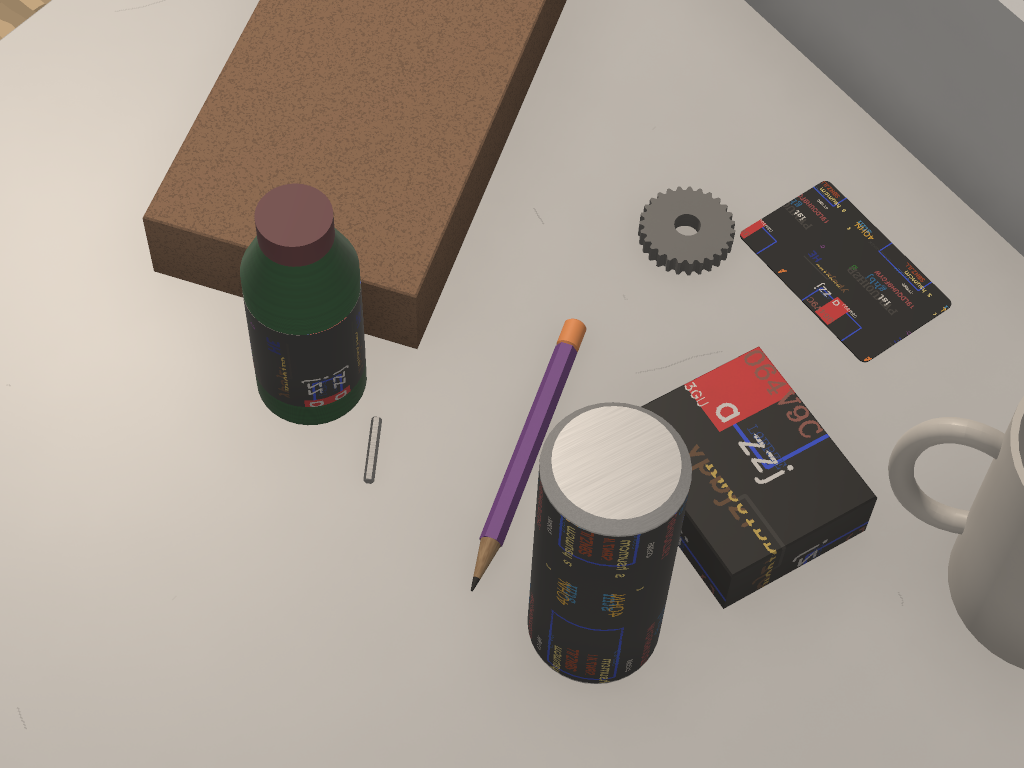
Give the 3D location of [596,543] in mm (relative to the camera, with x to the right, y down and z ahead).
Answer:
(29, 55, 692)

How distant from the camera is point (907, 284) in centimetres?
90.1

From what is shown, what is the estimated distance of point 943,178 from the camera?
0.93m

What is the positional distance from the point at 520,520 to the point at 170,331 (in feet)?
0.58

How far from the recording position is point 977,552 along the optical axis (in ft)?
2.57

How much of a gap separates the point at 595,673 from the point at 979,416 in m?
0.21

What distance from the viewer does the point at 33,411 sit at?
85.6 centimetres

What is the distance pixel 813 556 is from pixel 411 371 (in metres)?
0.19

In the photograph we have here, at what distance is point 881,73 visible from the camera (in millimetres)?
928

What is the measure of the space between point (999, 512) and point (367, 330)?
0.931 ft

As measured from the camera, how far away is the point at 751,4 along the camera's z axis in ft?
3.24

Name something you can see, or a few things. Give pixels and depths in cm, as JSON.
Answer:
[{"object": "gear", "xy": [682, 246], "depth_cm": 89.9}]

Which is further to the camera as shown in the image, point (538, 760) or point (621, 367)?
point (621, 367)

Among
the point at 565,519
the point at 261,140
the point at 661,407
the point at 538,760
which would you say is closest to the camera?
the point at 565,519

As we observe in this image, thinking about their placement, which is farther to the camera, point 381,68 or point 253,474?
point 381,68

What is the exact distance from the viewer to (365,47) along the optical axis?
0.91 m

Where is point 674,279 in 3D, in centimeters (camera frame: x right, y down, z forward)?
(7.3, -4.7, 90.1)

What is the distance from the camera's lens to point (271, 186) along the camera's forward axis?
2.857 ft
